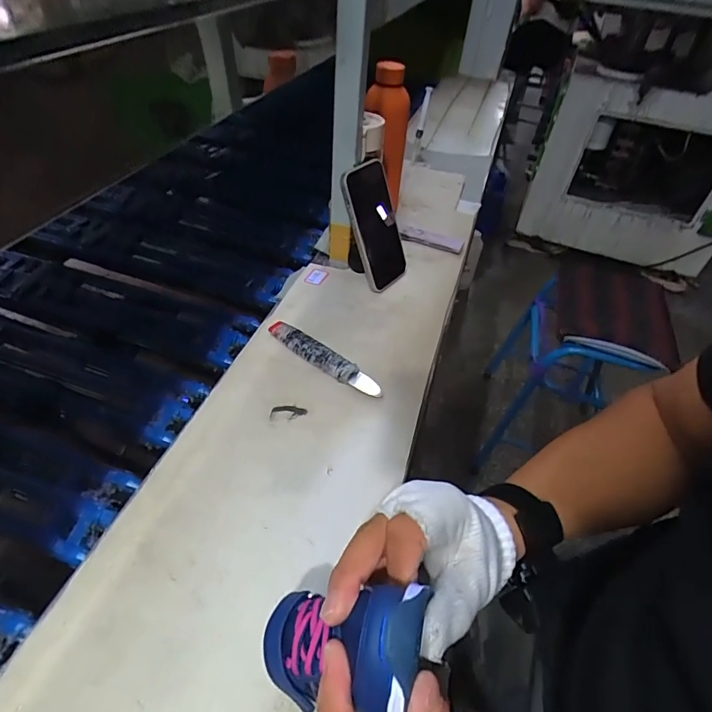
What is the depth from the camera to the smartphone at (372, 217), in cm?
61.1
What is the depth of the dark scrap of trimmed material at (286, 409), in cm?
47.4
